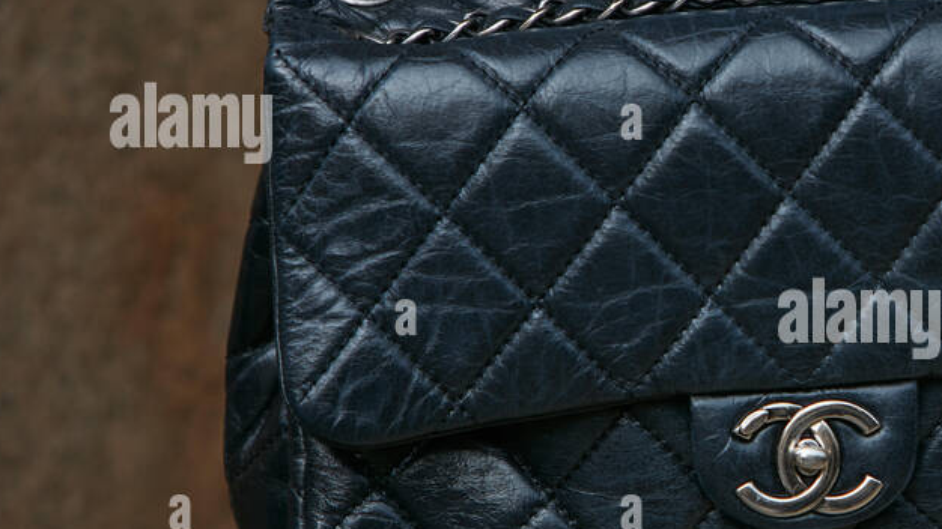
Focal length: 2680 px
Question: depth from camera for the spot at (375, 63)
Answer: Roughly 76.4 centimeters.

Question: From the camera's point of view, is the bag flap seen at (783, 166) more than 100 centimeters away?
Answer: nope

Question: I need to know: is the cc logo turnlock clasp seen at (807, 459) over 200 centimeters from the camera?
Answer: nope

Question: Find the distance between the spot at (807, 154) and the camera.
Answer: The camera is 76.7 centimeters from the spot at (807, 154).

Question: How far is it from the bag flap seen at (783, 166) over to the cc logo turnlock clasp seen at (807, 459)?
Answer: Best guess: 8.5 centimeters.

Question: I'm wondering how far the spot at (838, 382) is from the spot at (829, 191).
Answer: Looks like 5.6 centimeters.

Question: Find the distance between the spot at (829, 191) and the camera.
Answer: About 76.9 centimeters.

